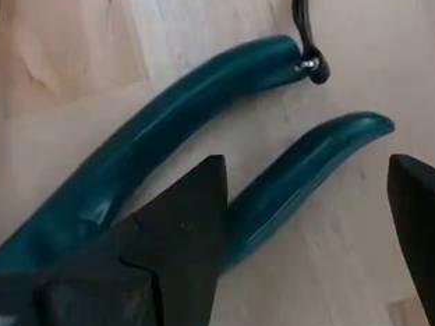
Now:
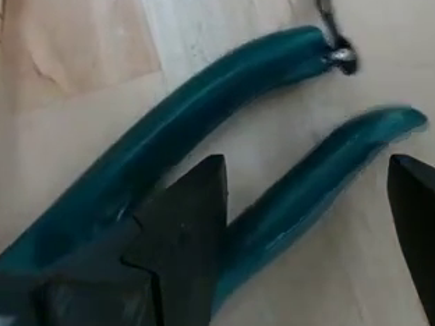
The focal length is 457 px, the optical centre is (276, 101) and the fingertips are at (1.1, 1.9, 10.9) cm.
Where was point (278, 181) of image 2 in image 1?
[252, 183]
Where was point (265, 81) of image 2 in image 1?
[243, 87]
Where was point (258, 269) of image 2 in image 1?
[232, 266]
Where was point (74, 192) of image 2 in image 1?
[63, 195]
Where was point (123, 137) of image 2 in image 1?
[109, 140]
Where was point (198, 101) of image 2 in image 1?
[182, 104]
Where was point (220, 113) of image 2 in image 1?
[202, 117]
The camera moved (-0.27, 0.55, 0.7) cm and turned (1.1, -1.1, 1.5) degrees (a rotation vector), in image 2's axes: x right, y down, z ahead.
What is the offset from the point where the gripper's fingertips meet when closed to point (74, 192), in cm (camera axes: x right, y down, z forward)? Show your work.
Match in image 1: (63, 195)
Lens distortion: small
With the camera's turn undone = (63, 195) rotated by (-1.1, 1.1, -1.5) degrees = (75, 209)
Parallax in y = 209 − 192 = 17 px
Pixels from centre = 209 − 101 = 108 px
Depth = (focal length × move down − pixels from centre × move ahead) / parallax = (457 × 0.55 − 108 × 0.7) / 17 = (251.35 − 75.6) / 17 = 175.75 / 17 = 10.3 cm
Right of the camera = (x − centre x) × depth / focal length = (74 − 276) × 10.3 / 457 = -4.6 cm
Down from the camera = (y − centre y) × depth / focal length = (192 − 101) × 10.3 / 457 = 2.1 cm
Offset = (right, down, depth) − fingertips = (-4.6, 2.1, 10.3) − (1.1, 1.9, 10.9) = (-5.7, 0.2, -0.6) cm
Is that point where the fingertips would close? no
